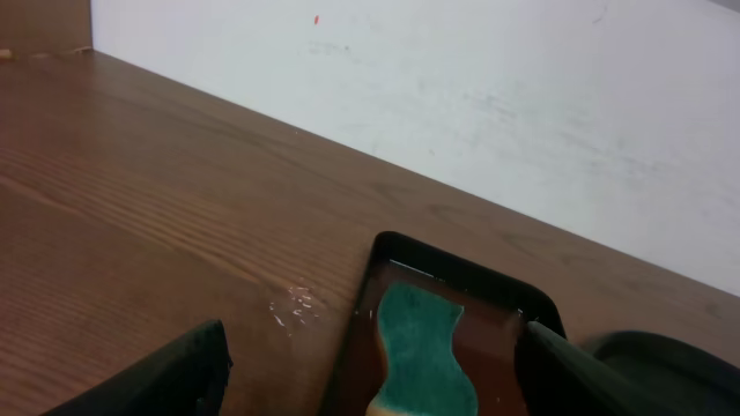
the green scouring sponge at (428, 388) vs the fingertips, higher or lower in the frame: lower
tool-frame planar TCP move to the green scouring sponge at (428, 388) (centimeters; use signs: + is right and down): +4, +15
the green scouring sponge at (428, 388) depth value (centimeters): 25
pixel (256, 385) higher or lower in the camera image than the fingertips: lower
